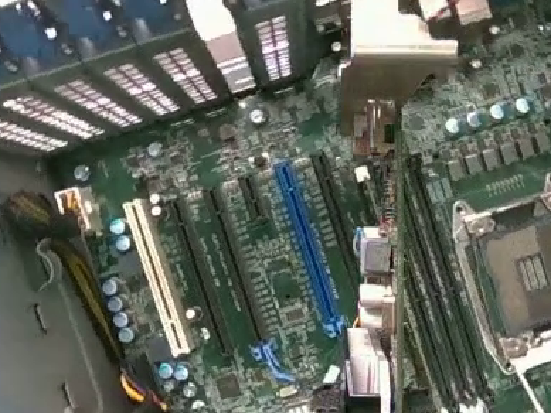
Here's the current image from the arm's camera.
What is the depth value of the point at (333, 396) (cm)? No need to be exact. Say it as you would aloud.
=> Fourteen centimetres.
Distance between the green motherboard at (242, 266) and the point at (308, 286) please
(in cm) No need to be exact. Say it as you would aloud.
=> Four centimetres.
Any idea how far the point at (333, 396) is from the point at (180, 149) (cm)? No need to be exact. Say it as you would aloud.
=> Twenty centimetres.
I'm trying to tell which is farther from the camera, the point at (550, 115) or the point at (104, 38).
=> The point at (550, 115).
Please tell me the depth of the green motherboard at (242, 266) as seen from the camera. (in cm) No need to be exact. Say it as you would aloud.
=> Thirty-one centimetres.
